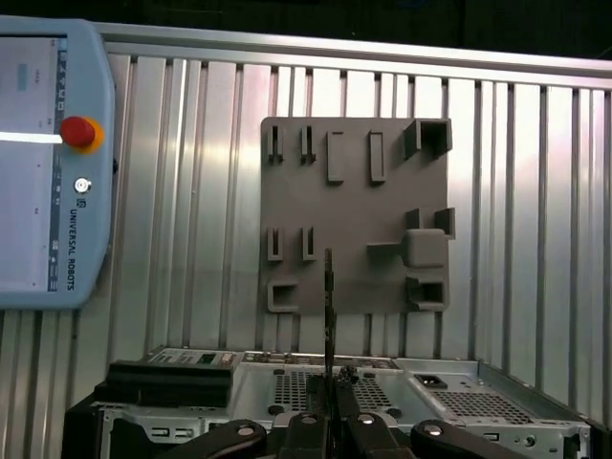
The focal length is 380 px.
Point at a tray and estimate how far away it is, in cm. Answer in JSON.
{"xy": [354, 172], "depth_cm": 41.8}
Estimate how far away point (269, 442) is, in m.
0.107
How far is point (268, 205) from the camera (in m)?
0.413
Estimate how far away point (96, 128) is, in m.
0.372
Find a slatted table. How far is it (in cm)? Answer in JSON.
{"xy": [192, 240], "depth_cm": 41.2}
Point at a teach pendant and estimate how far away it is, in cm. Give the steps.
Location: (48, 163)
Opposite edges: (57, 19), (57, 308)
Size in pixels = 308 - 19 = 289 px
Physical size: about 29.1 cm
Depth = focal length * physical size / size in pixels = 380 * 29.1 / 289 = 38.3 cm
